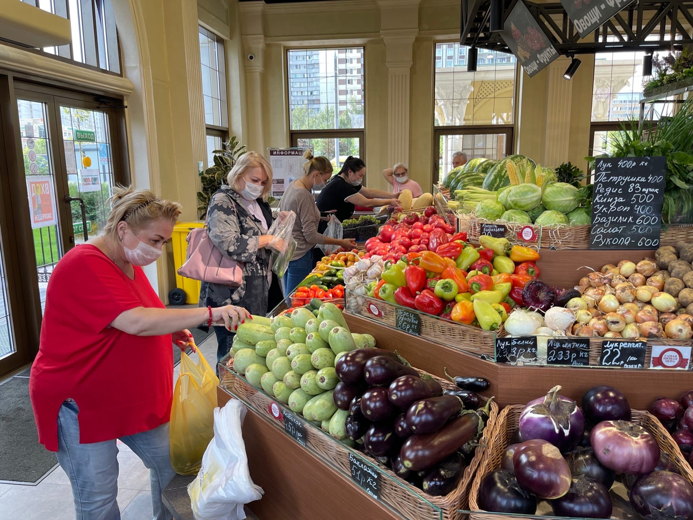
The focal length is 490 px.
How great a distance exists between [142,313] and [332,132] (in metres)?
8.16

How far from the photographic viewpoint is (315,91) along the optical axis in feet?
30.5

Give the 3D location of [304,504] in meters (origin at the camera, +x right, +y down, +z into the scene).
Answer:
(-0.12, 0.70, 1.41)

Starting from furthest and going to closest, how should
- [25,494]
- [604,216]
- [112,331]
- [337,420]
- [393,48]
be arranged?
1. [393,48]
2. [25,494]
3. [604,216]
4. [112,331]
5. [337,420]

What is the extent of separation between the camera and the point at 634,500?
1100 mm

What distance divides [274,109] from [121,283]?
26.7ft

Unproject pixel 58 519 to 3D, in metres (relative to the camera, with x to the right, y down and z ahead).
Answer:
(-1.42, 1.28, 2.42)

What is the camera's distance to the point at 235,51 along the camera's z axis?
8703mm

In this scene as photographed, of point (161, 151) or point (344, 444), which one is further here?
point (161, 151)

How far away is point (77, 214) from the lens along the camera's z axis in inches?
195

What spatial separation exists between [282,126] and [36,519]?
7855 millimetres

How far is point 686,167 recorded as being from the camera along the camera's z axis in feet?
7.29

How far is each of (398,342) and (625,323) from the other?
79cm

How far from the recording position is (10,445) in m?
3.05

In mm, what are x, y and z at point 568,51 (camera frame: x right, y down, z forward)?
(2442, -2290, 5398)

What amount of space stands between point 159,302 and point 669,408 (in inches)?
72.8

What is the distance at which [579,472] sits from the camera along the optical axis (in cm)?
116

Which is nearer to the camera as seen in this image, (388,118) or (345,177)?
(345,177)

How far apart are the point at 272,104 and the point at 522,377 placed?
8.65m

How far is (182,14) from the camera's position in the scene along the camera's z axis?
20.1 feet

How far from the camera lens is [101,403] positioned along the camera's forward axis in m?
1.71

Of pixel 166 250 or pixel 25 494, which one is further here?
pixel 166 250

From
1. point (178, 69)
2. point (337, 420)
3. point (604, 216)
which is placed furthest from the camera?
point (178, 69)
